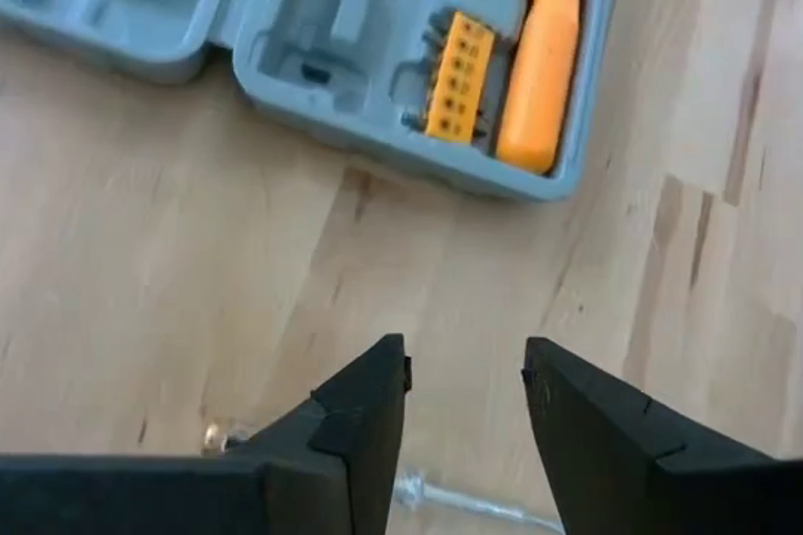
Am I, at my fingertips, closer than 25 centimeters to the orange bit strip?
yes
